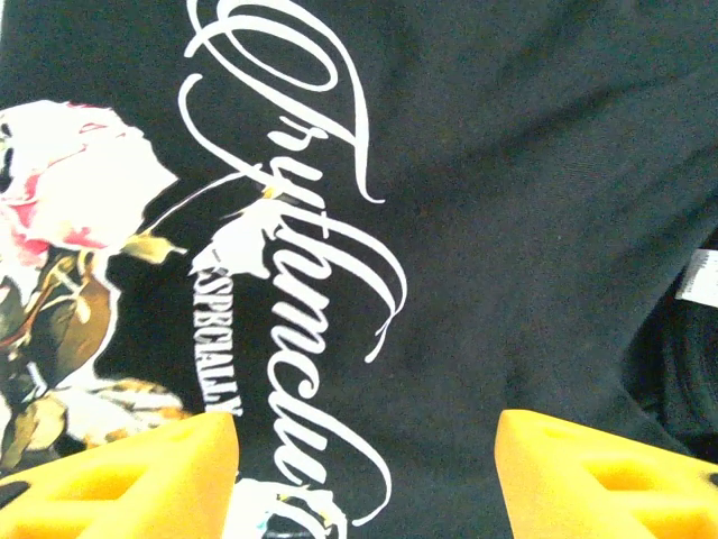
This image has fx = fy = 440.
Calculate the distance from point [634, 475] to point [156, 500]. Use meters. 0.07 m
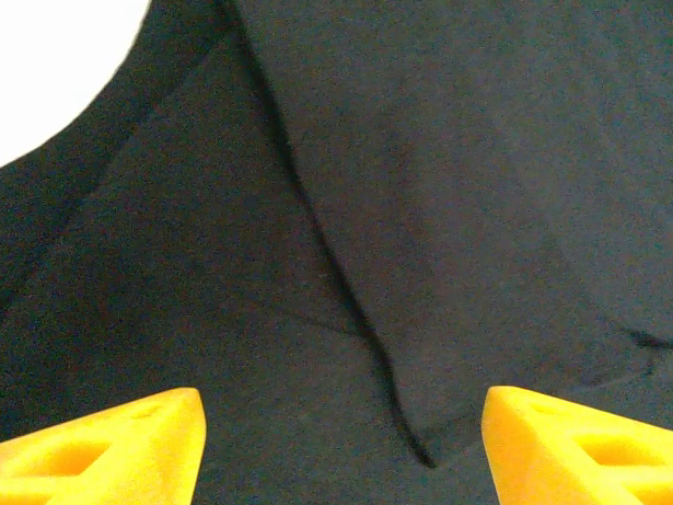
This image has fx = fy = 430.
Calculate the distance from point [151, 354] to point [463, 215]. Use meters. 0.12 m
